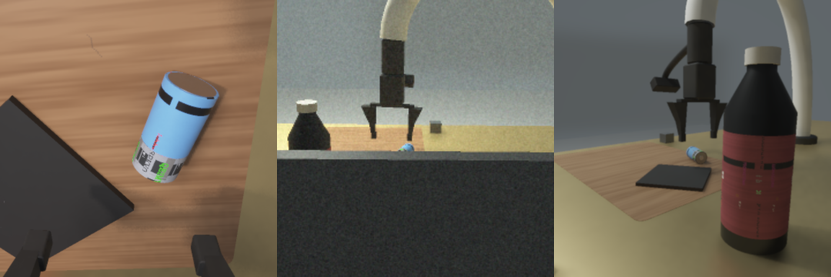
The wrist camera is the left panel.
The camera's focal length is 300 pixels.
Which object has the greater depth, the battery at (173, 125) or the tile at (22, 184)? the tile
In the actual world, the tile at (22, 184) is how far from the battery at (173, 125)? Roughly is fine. approx. 103 mm
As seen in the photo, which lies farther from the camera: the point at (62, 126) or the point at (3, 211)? the point at (3, 211)
